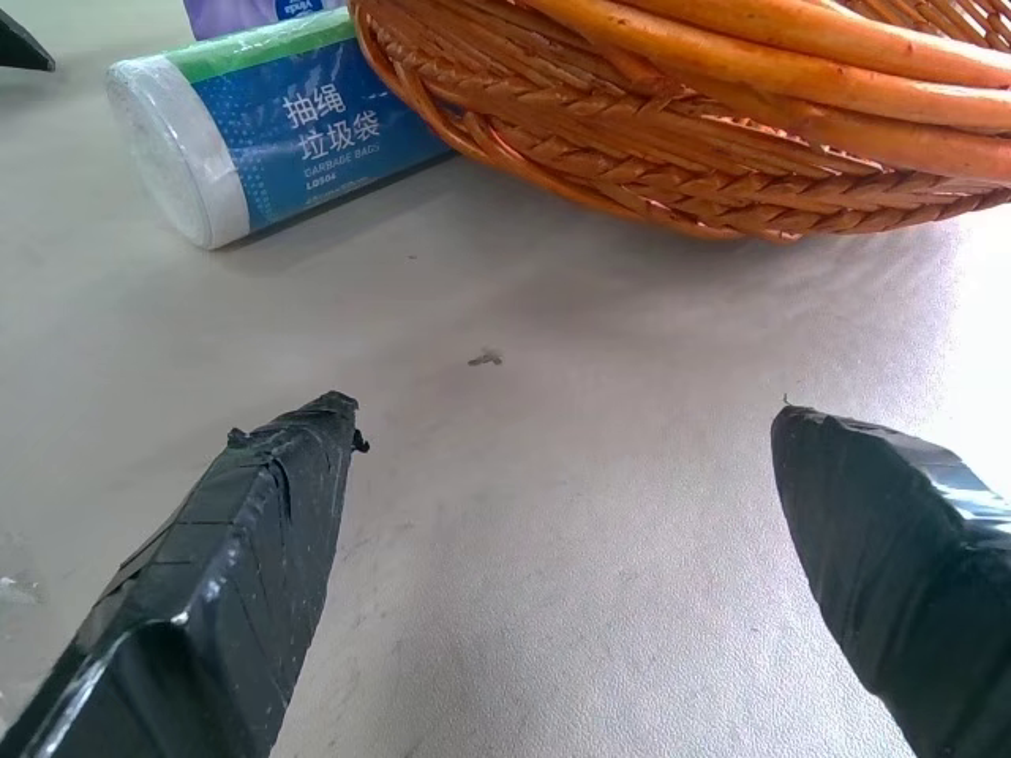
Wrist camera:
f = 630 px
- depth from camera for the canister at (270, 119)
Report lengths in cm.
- 17.6 cm
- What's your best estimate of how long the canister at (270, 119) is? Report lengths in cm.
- 7.9 cm
